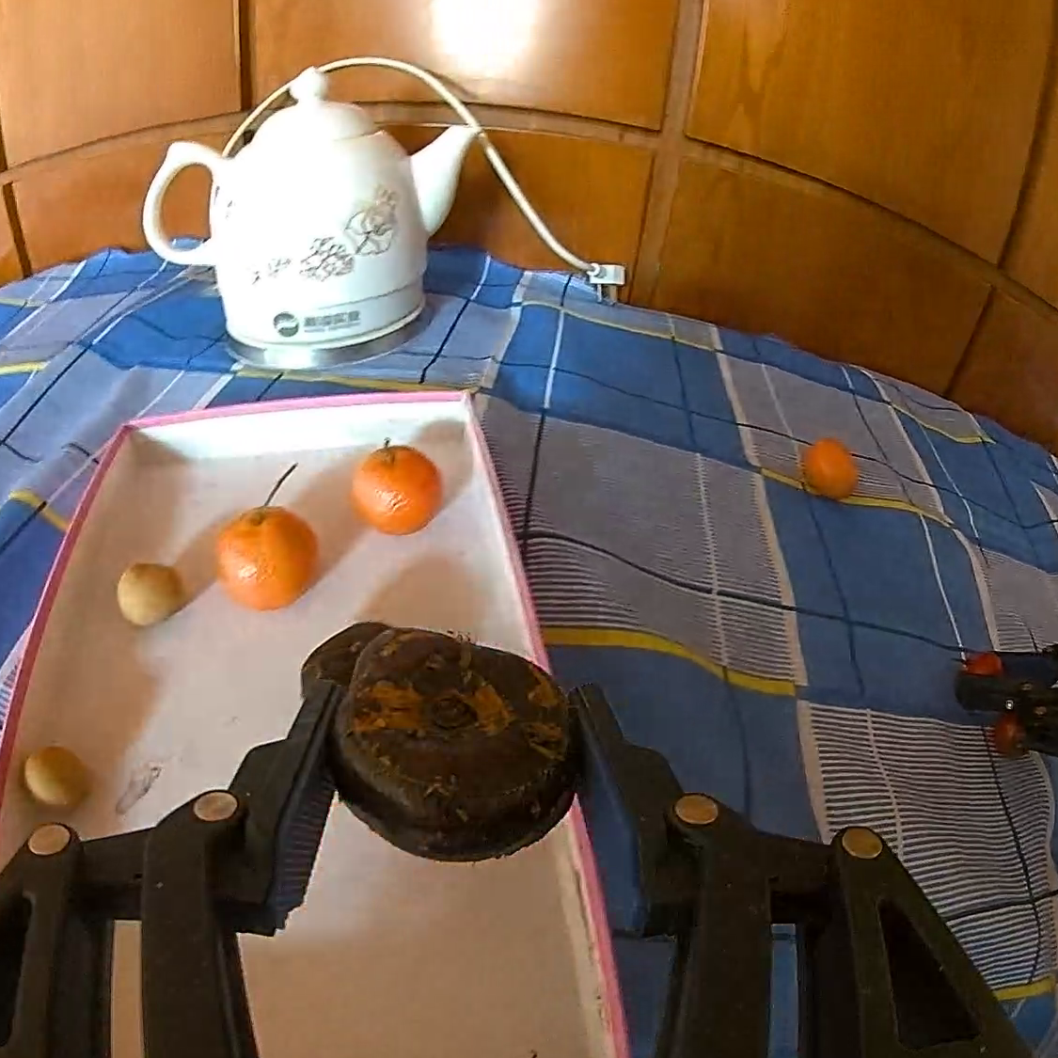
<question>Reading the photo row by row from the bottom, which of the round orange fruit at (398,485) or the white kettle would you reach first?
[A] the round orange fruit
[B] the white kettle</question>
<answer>A</answer>
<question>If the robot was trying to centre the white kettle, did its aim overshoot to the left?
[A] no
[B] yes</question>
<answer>A</answer>
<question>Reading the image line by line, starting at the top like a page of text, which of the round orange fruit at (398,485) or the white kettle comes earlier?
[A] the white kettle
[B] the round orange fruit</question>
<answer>A</answer>
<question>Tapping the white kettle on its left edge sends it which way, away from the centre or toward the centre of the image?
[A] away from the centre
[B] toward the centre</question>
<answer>B</answer>
